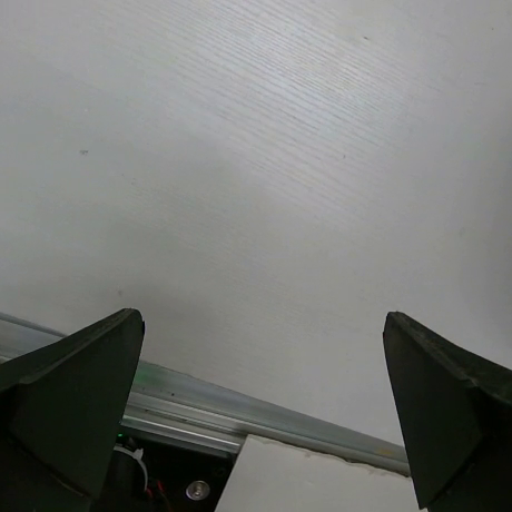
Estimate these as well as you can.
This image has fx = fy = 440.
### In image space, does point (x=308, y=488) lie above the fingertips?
no

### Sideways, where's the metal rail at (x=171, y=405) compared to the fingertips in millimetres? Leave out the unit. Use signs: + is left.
83

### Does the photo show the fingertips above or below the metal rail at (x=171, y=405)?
above

